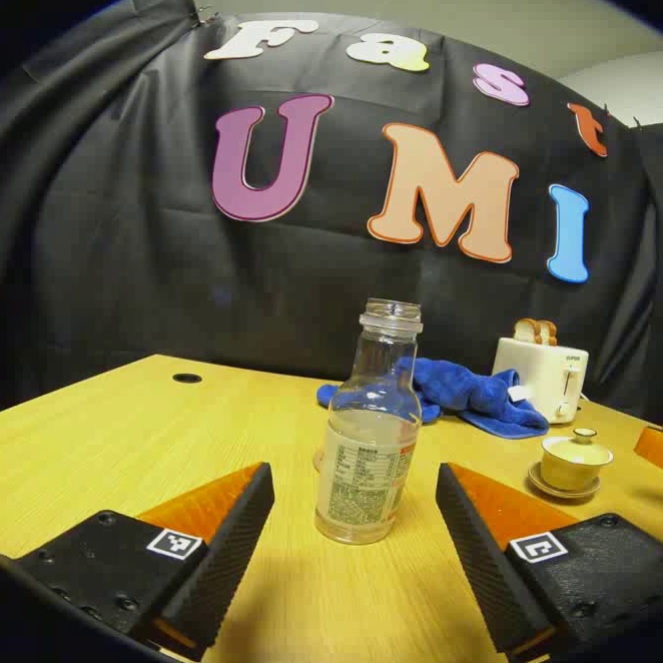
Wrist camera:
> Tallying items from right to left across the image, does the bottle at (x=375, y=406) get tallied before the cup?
no
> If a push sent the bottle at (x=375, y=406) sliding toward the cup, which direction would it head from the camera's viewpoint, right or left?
right
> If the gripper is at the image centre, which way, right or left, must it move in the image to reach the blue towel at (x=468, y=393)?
right
